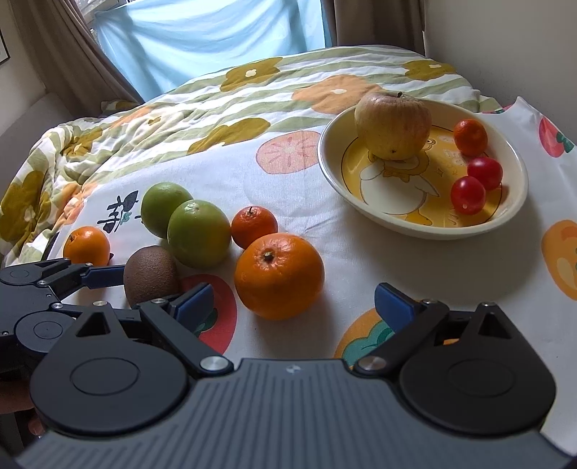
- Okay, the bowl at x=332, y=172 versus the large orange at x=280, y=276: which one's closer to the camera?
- the large orange
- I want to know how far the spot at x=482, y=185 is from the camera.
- 17.3 cm
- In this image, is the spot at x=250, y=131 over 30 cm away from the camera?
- yep
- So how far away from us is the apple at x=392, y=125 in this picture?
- 20.2 cm
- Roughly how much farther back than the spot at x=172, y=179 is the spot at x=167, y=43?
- 85.1 cm
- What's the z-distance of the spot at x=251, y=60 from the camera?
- 132.6 cm
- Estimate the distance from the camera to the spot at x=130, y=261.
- 19.4 cm
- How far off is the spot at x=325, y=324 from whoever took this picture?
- 16.8 cm
